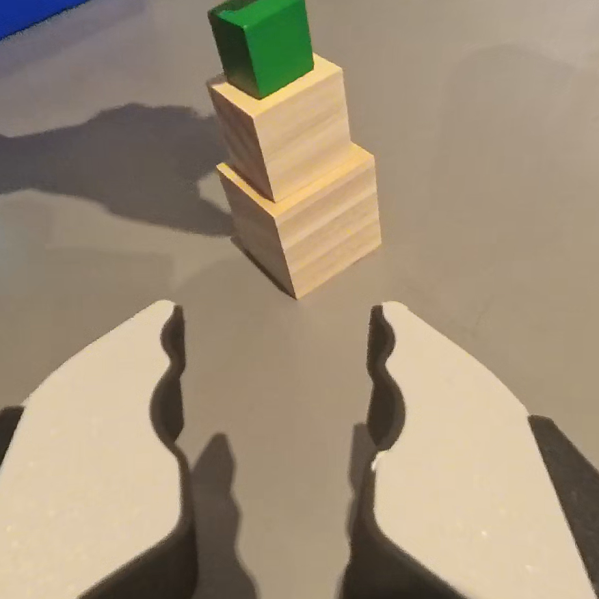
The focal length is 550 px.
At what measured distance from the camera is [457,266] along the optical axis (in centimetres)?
25.4

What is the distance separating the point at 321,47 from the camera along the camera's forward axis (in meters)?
0.418

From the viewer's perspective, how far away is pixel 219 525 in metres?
0.192

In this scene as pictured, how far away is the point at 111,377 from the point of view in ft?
0.317

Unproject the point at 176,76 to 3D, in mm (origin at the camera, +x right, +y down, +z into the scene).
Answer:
(-96, -165, 433)

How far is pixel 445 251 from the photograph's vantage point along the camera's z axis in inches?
10.30

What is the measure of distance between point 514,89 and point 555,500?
1.024 ft

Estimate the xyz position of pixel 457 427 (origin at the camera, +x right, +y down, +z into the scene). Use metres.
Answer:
(0.025, 0.021, 0.089)

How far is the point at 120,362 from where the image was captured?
0.331 ft

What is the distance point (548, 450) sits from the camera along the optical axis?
0.085 m

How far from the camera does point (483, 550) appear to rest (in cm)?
6.8

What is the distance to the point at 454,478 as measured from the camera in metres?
0.079

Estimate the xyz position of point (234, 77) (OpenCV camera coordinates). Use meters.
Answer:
(-0.025, -0.080, 0.210)
